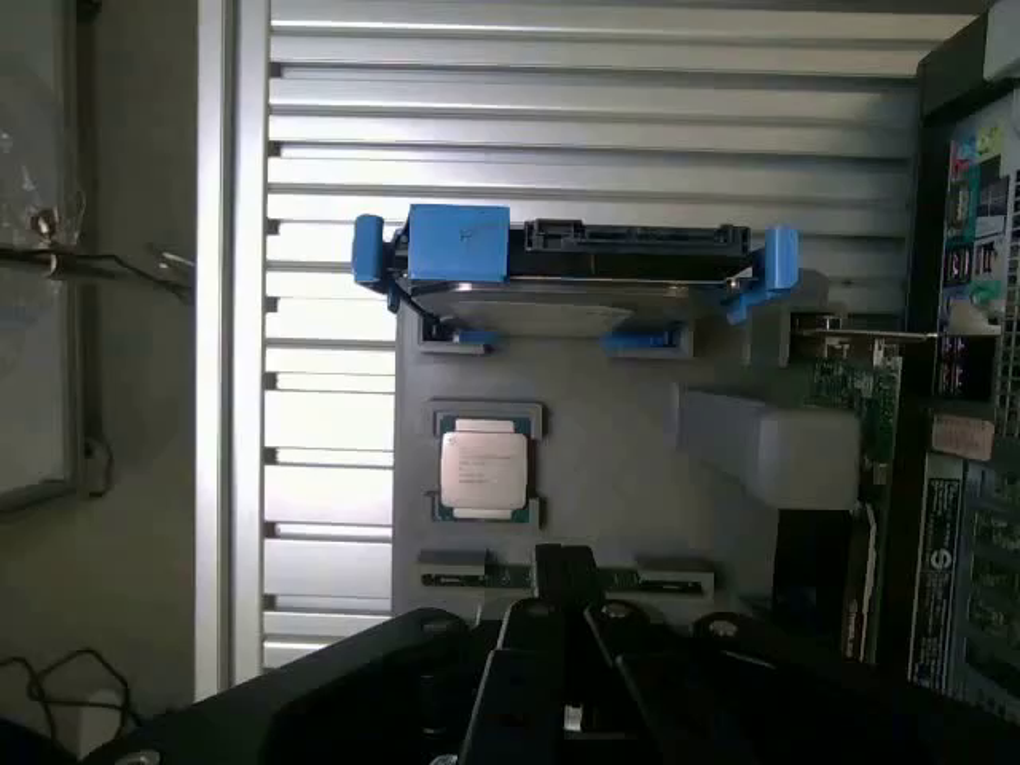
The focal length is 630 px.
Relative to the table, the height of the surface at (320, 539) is 0.0 in.
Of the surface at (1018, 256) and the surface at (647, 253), the surface at (647, 253) is higher.
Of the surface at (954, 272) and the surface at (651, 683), the surface at (954, 272) is lower.
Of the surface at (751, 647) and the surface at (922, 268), the surface at (922, 268) is lower.
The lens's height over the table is 12.7 in.
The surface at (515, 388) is 0.0 in above the table.
